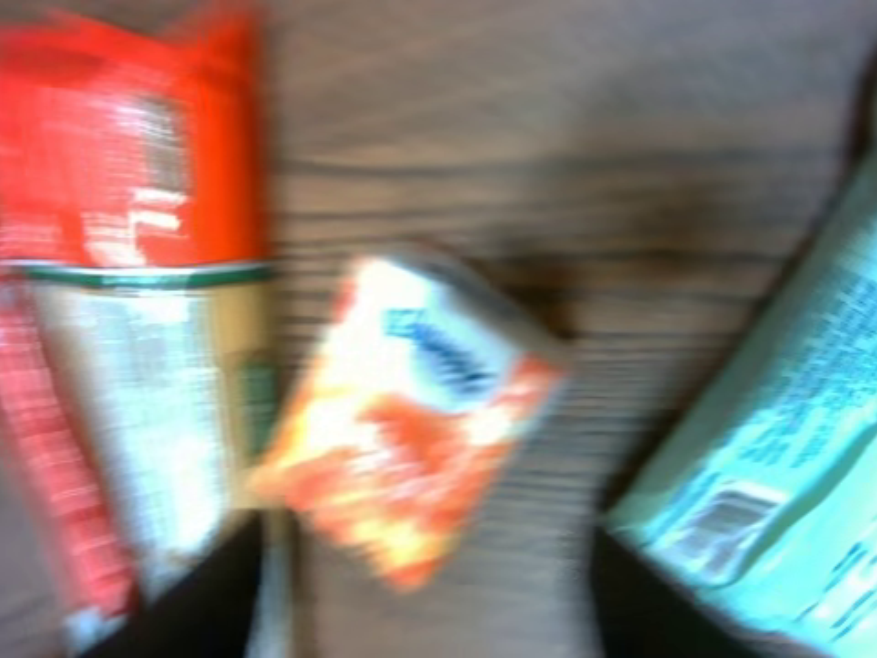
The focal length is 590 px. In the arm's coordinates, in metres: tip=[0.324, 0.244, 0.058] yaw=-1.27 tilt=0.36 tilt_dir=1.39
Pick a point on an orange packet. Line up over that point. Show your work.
Orange packet: pixel (402, 430)
Going straight down, the gripper lands at: (484, 438)
Gap right in the image ≈ -0.019 m
Gap up in the image ≈ 0.000 m
Image right, in the arm's axes = (cos(yaw), sin(yaw)) = (cos(-1.27), sin(-1.27)) = (0.296, -0.955)
Image up, in the arm's axes = (-sin(yaw), cos(yaw)) = (0.955, 0.296)
Move = gap right · image right + gap up · image up = -0.019 · (0.296, -0.955) + 0.000 · (0.955, 0.296) = (-0.006, 0.018) m
New position = tip + move = (0.324, 0.244) + (-0.006, 0.018) = (0.318, 0.262) m
Distance to move = √((-0.006)² + 0.018²) = 0.019 m
Lined up before moving (within 0.02 m)? 0.019 < 0.02, so yes
